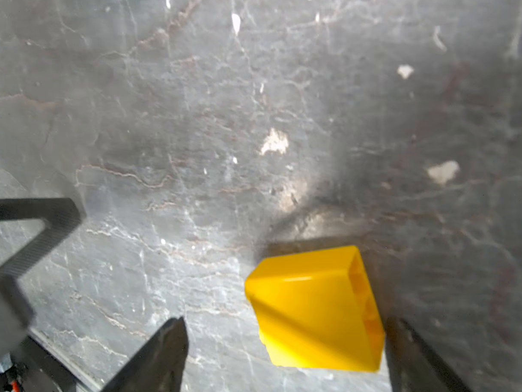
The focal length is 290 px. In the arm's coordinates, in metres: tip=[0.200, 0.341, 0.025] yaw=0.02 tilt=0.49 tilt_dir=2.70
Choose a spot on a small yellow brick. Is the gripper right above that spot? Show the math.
Small yellow brick: at (314, 311)
Going straight down, the gripper lands at: (291, 331)
Error right in the image ≈ 0.007 m
Error up in the image ≈ 0.010 m
Image right, in the arm's axes = (cos(yaw), sin(yaw)) = (cos(0.02), sin(0.02)) = (1.000, 0.020)
Image up, in the arm's axes = (-sin(yaw), cos(yaw)) = (-0.020, 1.000)
Move = error right × image right + error up × image up = 0.007 × (1.000, 0.020) + 0.010 × (-0.020, 1.000) = (0.007, 0.010) m
Goal = tip + move = (0.200, 0.341) + (0.007, 0.010) = (0.207, 0.351) m
Distance to move = √(0.007² + 0.010²) = 0.012 m
Lined up (within 0.02 m)? 0.012 < 0.02, so yes
